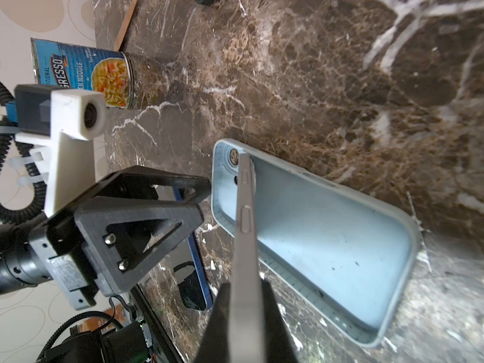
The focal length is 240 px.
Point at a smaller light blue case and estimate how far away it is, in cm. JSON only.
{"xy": [339, 243], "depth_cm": 13.5}
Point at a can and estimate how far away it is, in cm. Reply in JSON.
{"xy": [67, 65], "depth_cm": 30.5}
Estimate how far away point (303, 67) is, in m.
0.142
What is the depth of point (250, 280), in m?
0.074
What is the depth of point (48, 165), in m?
0.179
